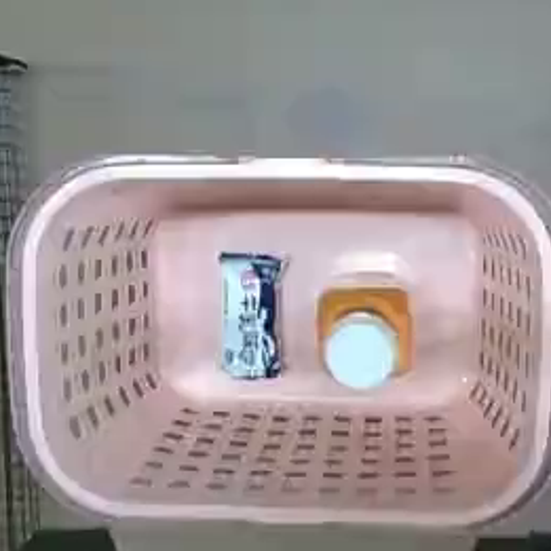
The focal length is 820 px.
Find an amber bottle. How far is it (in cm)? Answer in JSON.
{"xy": [364, 343], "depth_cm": 43.7}
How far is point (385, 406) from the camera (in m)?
0.600
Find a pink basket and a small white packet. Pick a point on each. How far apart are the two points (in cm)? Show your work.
Pink basket: at (286, 459), depth ~ 52.1 cm
Small white packet: at (250, 317), depth ~ 58.1 cm
Difference in the image plane ~ 9.4 cm
Depth difference = 58.1 - 52.1 = 6.0 cm
Straight-line distance = sqrt(difference in the image plane**2 + depth difference**2) = sqrt(9.4**2 + 6.0**2) = 11.2 cm
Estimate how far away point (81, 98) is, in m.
0.593
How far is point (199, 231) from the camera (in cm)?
59.5
